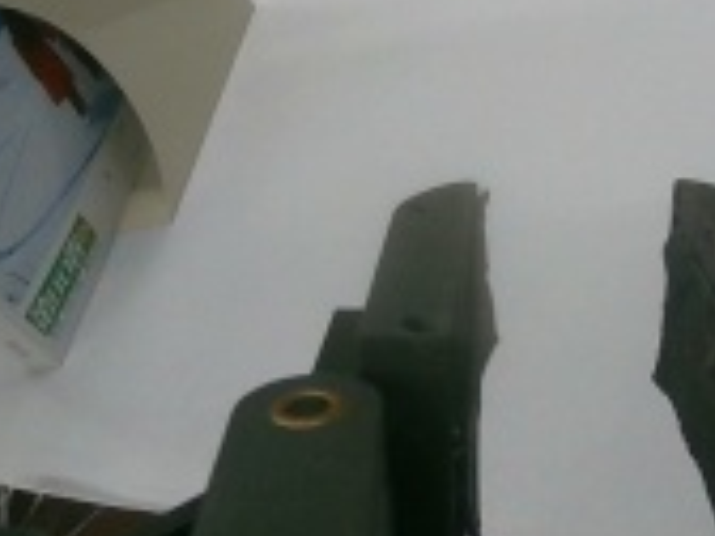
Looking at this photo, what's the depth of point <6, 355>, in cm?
38.3 centimetres
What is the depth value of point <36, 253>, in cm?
35.1 centimetres
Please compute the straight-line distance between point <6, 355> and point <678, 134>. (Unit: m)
0.267 metres
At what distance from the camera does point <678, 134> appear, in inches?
11.3 inches
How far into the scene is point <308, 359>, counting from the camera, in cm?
30.7 centimetres
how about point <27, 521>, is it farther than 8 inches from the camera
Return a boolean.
true
